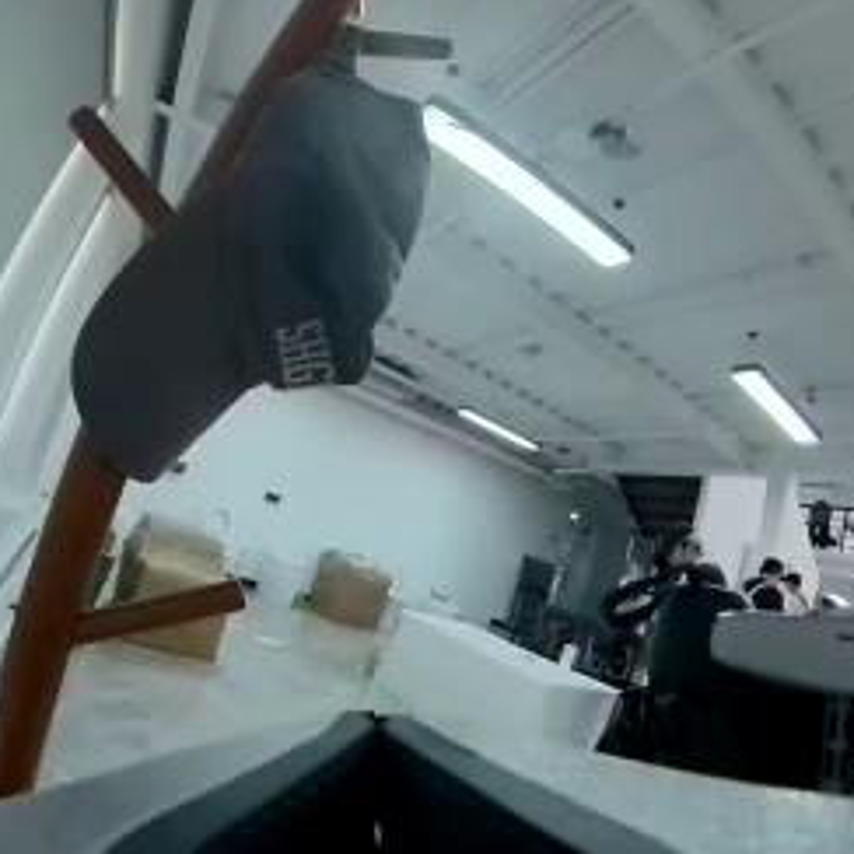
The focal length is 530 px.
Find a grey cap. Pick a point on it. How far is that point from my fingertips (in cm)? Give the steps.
Where the fingertips would meet: pixel (412, 701), depth ~ 11.0 cm
Grey cap: pixel (271, 278), depth ~ 23.0 cm
Ahead = object depth - fingertip depth = 23.0 - 11.0 = 12.0 cm
Right of the fingertips ~ -5.5 cm
Down from the fingertips ~ -13.5 cm
Straight-line distance = sqrt(ahead**2 + right**2 + down**2) = sqrt(12.0**2 + (-5.5)**2 + (-13.5)**2) = 18.9 cm
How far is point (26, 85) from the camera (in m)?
1.273
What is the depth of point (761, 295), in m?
2.530
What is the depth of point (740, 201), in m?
2.001
